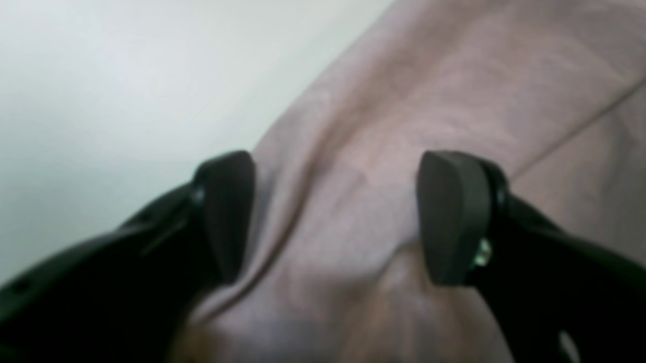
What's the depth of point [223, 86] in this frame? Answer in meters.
It's 0.121 m away.

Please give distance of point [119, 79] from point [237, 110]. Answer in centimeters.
Somewhere around 3.9 cm.

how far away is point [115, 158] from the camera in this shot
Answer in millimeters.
About 114 mm from the camera.

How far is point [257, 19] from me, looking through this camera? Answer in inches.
About 4.9 in.

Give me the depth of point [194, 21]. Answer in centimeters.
Depth: 11.8 cm.

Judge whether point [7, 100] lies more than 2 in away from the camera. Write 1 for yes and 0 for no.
1

